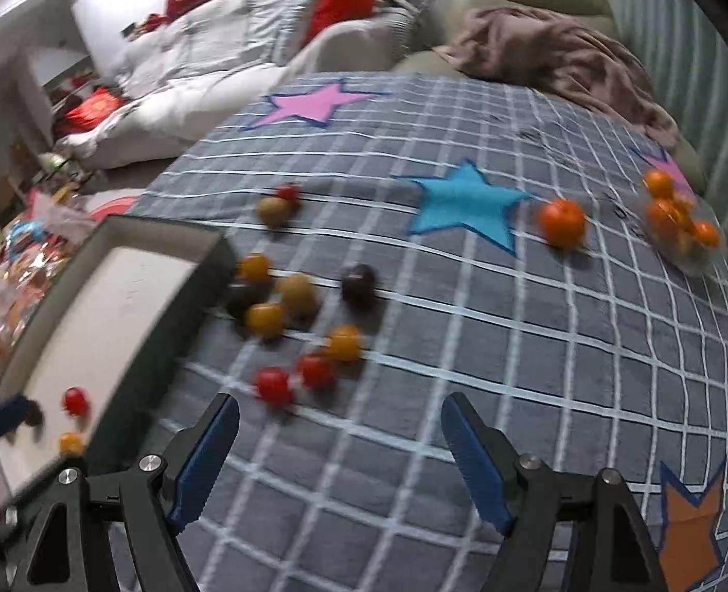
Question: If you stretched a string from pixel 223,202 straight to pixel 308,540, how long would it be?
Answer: approximately 29.0 centimeters

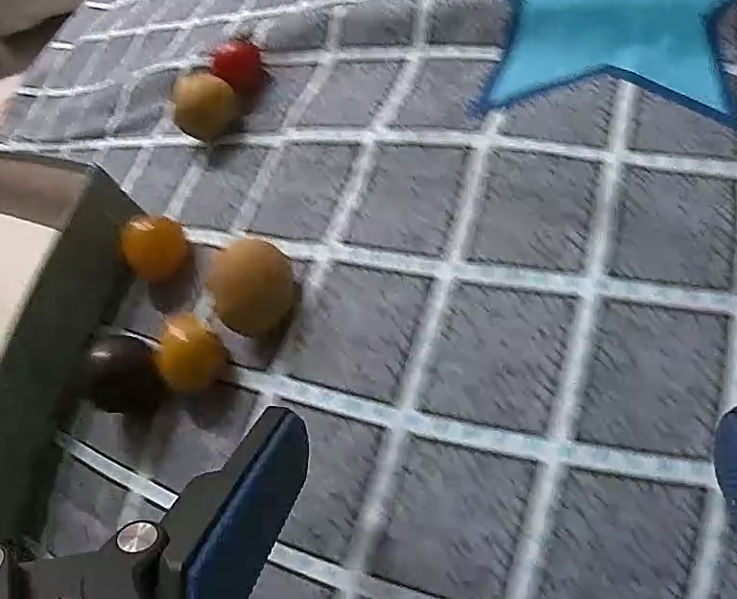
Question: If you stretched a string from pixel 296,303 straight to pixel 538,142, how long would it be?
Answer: approximately 8.6 centimeters

